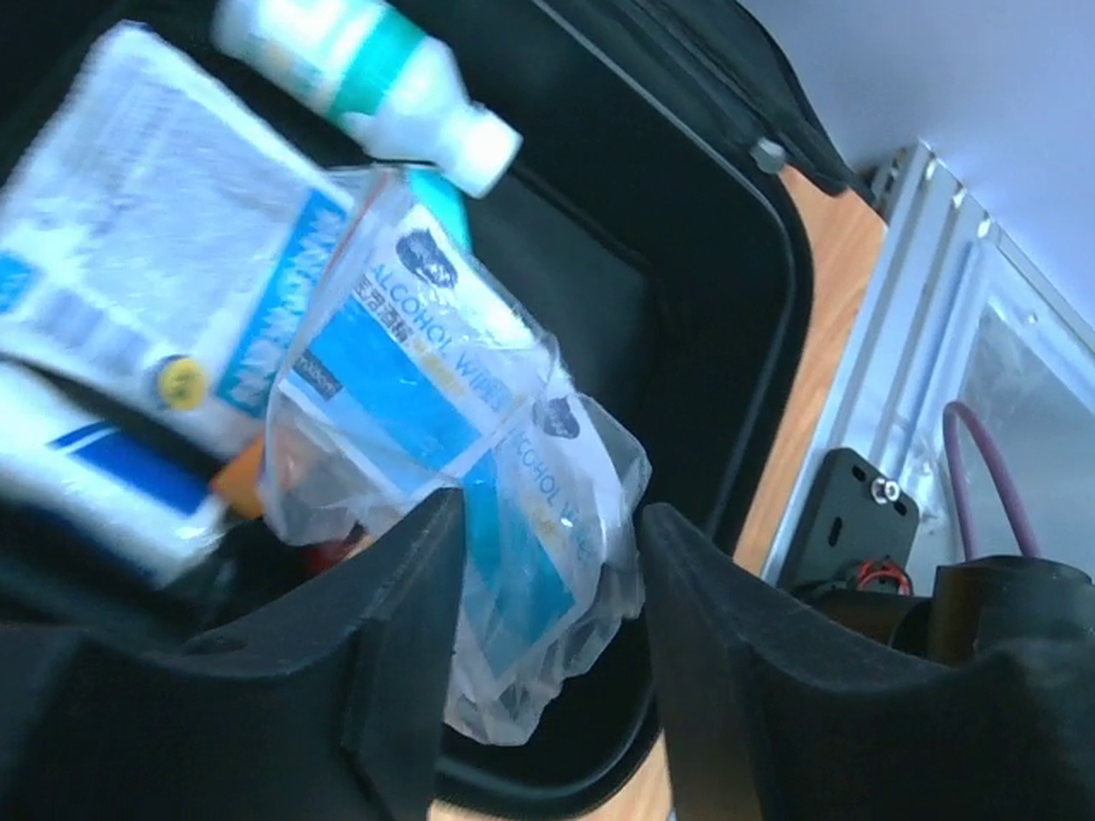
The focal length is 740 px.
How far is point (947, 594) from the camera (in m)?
0.260
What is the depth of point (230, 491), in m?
0.211
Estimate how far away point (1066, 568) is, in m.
0.248
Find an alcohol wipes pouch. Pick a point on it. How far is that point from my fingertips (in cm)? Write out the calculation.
Where the fingertips would meet: at (550, 510), depth ~ 14.9 cm
Alcohol wipes pouch: at (426, 401), depth ~ 15.3 cm
Ahead = object depth - fingertip depth = 15.3 - 14.9 = 0.4 cm
Right of the fingertips ~ -2.6 cm
Down from the fingertips ~ -2.2 cm
Total distance = sqrt(ahead**2 + right**2 + down**2) = sqrt(0.4**2 + (-2.6)**2 + (-2.2)**2) = 3.4 cm
